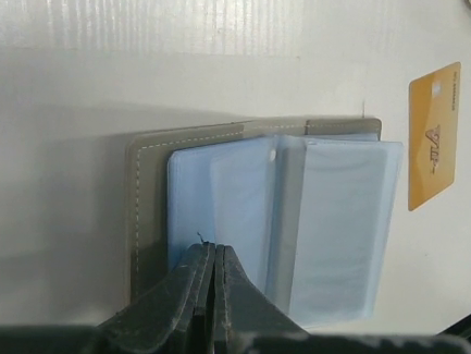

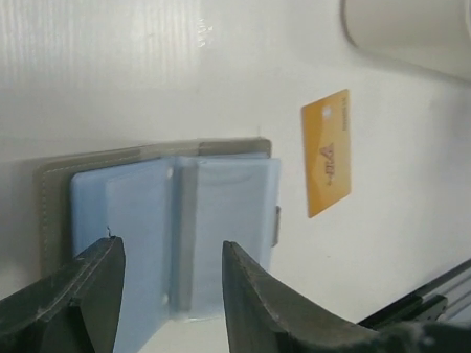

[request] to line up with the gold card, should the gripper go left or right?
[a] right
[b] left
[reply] [a]
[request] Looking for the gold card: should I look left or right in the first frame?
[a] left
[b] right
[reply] [b]
